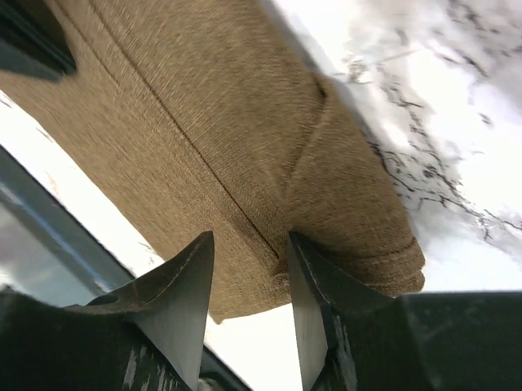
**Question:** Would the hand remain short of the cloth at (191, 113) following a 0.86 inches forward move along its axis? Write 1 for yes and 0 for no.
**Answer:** 1

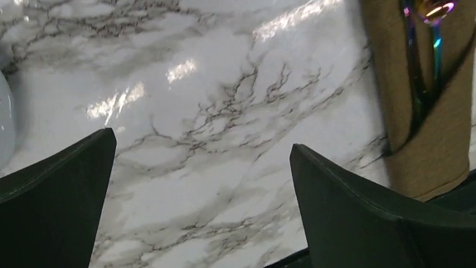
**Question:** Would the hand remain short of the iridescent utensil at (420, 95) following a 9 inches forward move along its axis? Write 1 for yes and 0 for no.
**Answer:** 0

